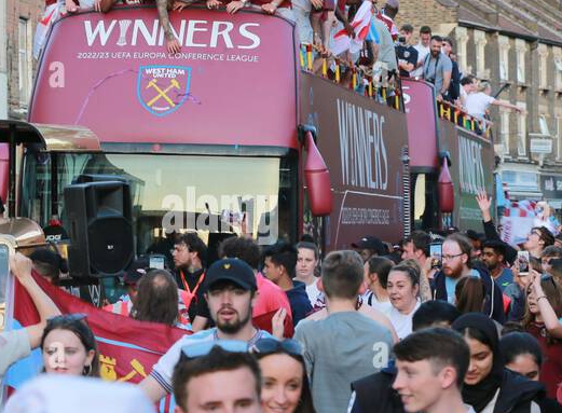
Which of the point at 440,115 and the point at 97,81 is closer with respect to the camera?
the point at 97,81

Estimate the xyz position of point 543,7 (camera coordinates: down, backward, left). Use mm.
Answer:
(-8806, -80338, -11571)

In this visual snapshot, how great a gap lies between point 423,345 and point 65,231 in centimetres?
738

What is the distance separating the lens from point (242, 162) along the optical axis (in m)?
15.3

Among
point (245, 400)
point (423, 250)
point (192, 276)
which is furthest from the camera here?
point (423, 250)

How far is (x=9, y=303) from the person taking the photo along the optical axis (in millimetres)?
11286

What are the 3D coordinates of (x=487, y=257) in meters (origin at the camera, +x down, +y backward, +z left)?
(0.41, -14.65, -1.67)

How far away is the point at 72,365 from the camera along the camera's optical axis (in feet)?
22.0

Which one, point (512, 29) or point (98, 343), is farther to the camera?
point (512, 29)

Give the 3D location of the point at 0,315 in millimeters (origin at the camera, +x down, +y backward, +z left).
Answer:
(685, -11266, 1765)

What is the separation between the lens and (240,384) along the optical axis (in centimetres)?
442

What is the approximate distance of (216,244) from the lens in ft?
50.6

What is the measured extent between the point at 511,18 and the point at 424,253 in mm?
61824

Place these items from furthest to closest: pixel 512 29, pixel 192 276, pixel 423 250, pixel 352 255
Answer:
1. pixel 512 29
2. pixel 423 250
3. pixel 192 276
4. pixel 352 255

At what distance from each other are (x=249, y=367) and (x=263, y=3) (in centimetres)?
1187

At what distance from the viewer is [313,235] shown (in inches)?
622

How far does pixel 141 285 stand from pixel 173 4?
22.8ft

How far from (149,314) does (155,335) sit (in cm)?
12

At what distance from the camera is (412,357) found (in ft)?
18.4

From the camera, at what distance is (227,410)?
434cm

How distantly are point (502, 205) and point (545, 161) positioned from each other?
41957 mm

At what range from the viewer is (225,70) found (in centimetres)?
1557

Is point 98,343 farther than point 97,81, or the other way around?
point 97,81
